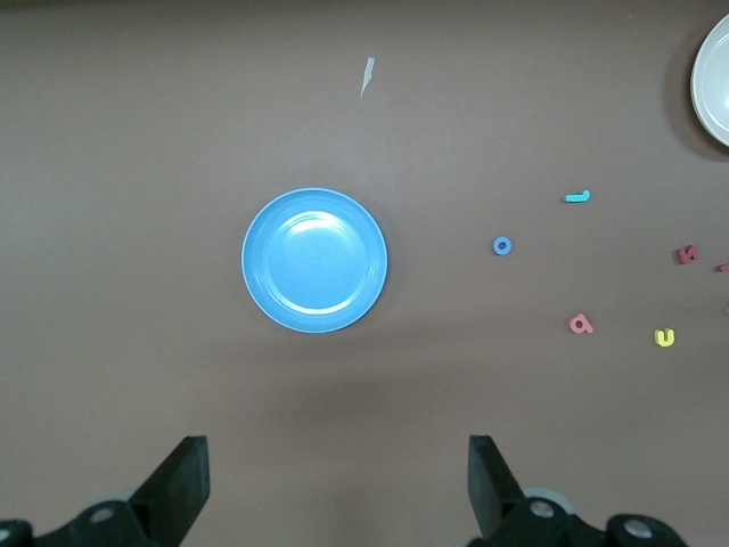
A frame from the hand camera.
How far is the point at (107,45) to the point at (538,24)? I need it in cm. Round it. I get 58 centimetres.
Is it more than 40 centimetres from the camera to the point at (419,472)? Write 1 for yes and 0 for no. 1
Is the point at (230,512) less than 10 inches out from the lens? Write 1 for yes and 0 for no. 0
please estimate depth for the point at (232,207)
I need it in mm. About 616 millimetres from the camera.
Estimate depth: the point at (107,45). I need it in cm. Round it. It's 59 centimetres away.
